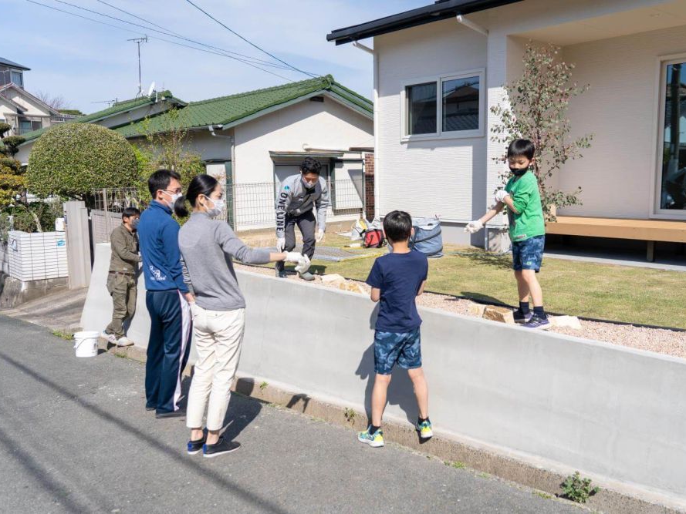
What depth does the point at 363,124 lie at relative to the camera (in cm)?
2062

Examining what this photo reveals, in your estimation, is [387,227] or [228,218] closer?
[387,227]

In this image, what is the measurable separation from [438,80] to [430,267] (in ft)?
15.5

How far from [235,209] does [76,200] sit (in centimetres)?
391

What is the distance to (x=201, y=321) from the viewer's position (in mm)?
4442

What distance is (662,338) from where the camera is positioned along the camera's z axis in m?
5.37

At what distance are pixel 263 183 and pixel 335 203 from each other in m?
2.77

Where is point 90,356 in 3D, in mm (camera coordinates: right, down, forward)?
(-3124, 1233, 7640)

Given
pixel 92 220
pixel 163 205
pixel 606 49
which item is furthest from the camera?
pixel 92 220

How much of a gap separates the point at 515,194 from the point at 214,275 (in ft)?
9.10

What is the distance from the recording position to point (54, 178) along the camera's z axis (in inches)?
531

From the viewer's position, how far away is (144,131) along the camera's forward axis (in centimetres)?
1904

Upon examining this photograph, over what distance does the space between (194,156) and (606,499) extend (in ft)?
48.5

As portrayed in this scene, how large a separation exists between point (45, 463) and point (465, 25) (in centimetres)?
989

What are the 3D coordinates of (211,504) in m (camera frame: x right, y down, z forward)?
(-0.83, 1.56, 3.88)

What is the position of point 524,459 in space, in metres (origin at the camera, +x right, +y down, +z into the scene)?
(1.23, 1.38, 4.14)

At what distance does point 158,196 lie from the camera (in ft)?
17.3

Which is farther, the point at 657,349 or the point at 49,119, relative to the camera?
the point at 49,119

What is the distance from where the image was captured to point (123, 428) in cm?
519

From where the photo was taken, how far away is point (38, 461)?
457 centimetres

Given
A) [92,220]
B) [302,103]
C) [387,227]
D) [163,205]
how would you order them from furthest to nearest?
[302,103] → [92,220] → [163,205] → [387,227]

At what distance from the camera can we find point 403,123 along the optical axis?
13.0 metres

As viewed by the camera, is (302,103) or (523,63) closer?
(523,63)
